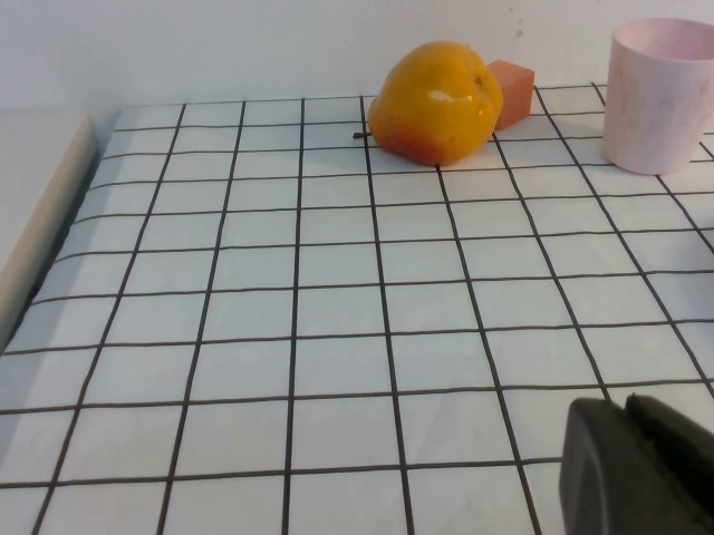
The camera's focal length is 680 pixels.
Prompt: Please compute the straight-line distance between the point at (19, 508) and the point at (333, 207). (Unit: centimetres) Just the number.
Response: 25.1

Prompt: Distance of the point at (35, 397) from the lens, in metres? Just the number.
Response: 0.329

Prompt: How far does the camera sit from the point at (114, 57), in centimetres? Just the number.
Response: 54.2

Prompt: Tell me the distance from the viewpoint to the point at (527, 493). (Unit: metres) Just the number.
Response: 0.282

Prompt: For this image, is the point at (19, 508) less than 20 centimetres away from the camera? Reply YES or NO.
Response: NO

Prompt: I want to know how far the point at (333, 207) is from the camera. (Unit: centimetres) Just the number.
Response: 45.0

